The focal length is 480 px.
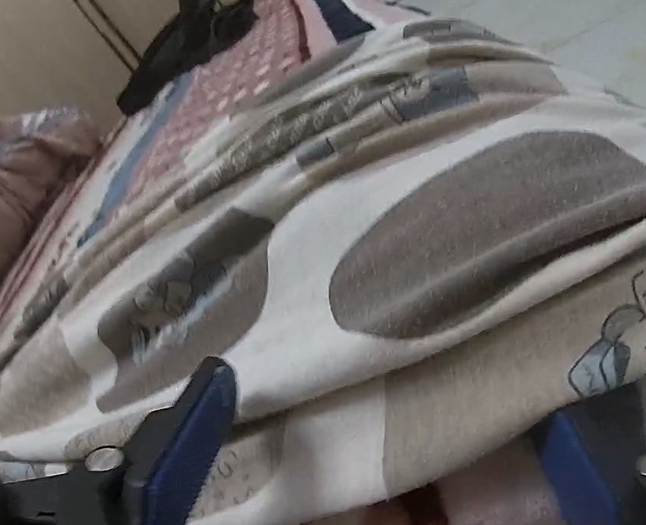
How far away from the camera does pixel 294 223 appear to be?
16.9 cm

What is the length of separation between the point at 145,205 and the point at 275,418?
223 millimetres

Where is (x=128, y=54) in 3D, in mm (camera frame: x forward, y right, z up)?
(1934, -930, 947)

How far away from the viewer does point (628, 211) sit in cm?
10.6

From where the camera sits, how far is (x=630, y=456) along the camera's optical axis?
0.224ft

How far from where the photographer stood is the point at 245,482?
0.124 m

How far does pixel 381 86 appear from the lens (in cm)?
19.7

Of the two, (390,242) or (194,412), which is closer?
(194,412)

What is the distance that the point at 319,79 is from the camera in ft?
0.932

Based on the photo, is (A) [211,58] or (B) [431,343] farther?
(A) [211,58]

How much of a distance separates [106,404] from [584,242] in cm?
19.3

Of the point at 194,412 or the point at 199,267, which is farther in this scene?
the point at 199,267

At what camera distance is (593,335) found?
9.7 cm

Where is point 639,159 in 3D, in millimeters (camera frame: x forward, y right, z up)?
(119, 95, 31)

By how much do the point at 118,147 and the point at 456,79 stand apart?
2.993 ft

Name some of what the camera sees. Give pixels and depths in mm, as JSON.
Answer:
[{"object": "pants", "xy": [386, 196], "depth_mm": 149}]

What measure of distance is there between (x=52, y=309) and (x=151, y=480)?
1.092 feet

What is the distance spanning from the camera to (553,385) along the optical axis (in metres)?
0.095
